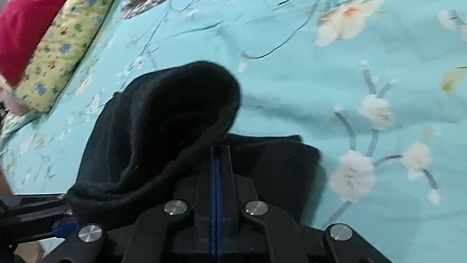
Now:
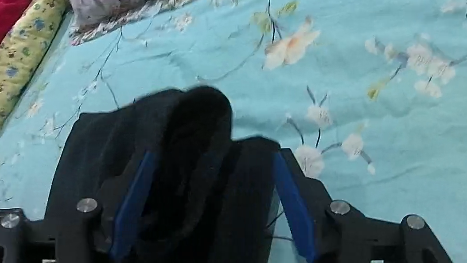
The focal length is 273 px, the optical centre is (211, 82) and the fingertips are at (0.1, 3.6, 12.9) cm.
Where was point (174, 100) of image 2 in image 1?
[156, 83]
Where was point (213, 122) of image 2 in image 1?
[217, 109]
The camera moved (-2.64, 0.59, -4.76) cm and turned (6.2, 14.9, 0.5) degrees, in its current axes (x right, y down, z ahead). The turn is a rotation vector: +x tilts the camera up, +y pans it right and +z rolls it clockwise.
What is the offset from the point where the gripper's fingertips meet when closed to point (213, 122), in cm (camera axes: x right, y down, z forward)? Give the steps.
In image 1: (217, 109)
Lens distortion: small
Corrected for the turn = (217, 109) rotated by (-6.2, -14.9, -0.5) degrees = (145, 141)
Disparity in x = 145 - 213 = -68 px
Pixels from centre = 145 - 211 = -66 px
Depth = (focal length × move right - pixels from centre × move ahead) / disparity = (273 × (-2.64) - (-66) × (-4.76)) / (-68) = (-720.72 - 314.16) / (-68) = -1034.88 / (-68) = 15.2 cm
Right of the camera = (x - centre x) × depth / focal length = (213 - 211) × 15.2 / 273 = 0.1 cm
Down from the camera = (y - centre y) × depth / focal length = (122 - 82) × 15.2 / 273 = 2.2 cm
From the fingertips = (right, down, depth) - fingertips = (0.1, 2.2, 15.2) - (0.1, 3.6, 12.9) = (0.0, -1.4, 2.3) cm
Is that point where the fingertips would close? no
